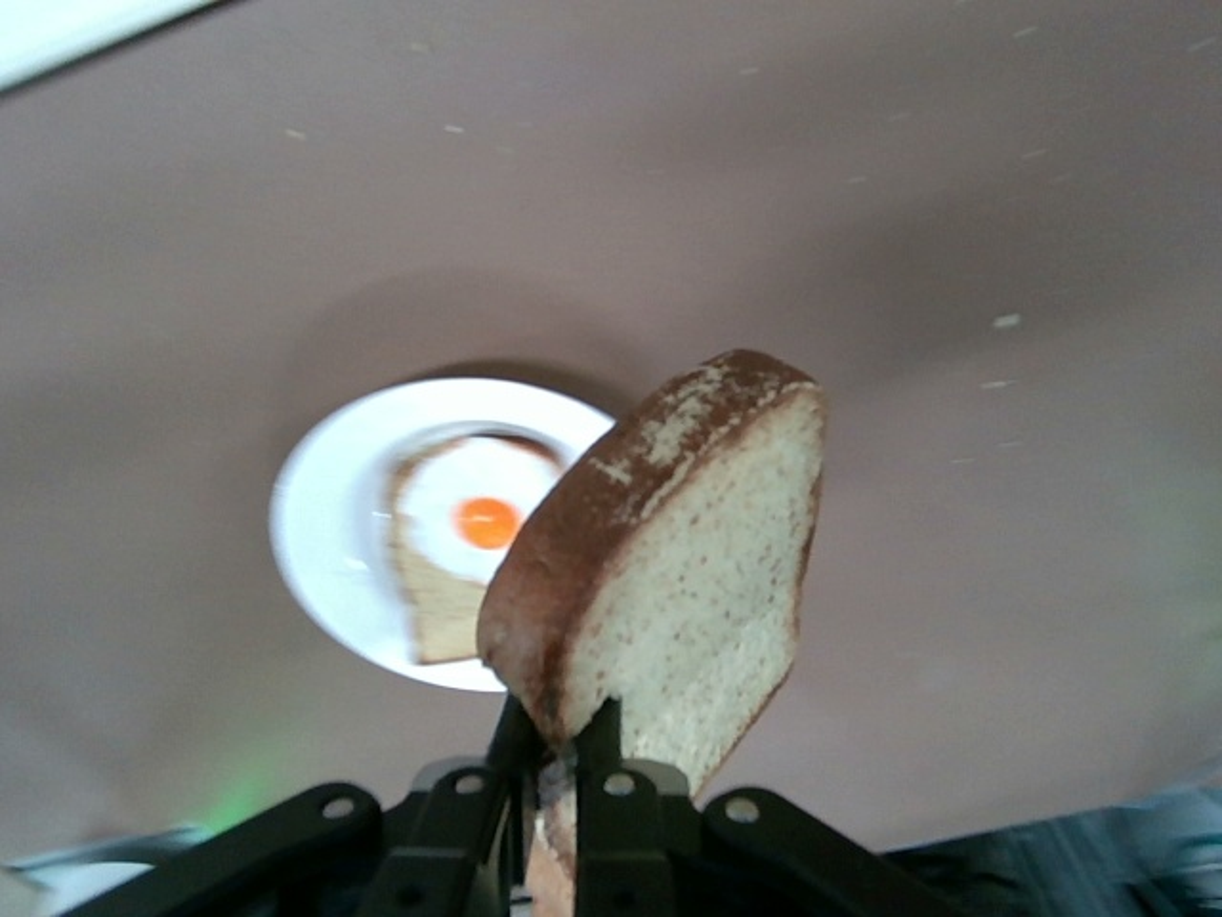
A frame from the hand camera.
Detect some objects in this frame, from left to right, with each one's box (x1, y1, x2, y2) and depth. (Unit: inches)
1. white plate: [269, 378, 611, 692], 16.6 in
2. fried egg: [395, 436, 561, 585], 16.4 in

